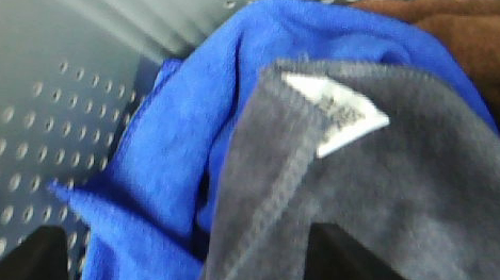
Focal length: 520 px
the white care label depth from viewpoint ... 6 inches
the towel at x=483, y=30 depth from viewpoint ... 8 inches
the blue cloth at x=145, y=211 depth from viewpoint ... 8 inches
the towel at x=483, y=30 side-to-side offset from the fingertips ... right: 5 inches
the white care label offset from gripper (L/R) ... right: 2 inches
